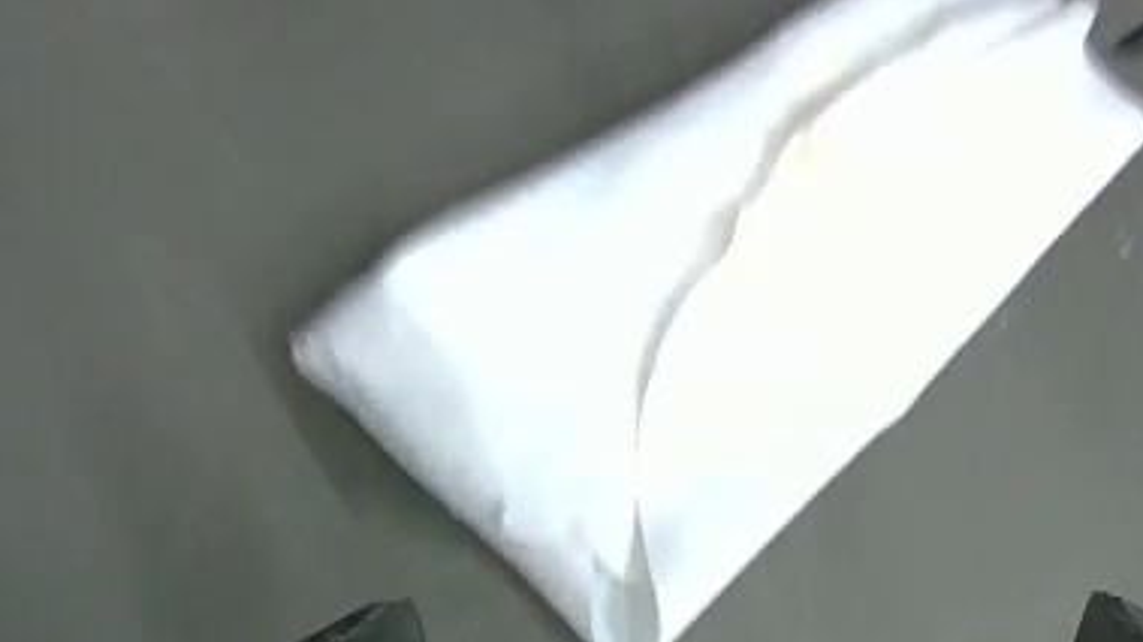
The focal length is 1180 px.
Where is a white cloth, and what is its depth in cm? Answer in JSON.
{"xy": [631, 354], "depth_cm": 24.8}
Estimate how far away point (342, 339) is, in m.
0.203
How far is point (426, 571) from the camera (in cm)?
22.5
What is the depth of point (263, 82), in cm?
21.2
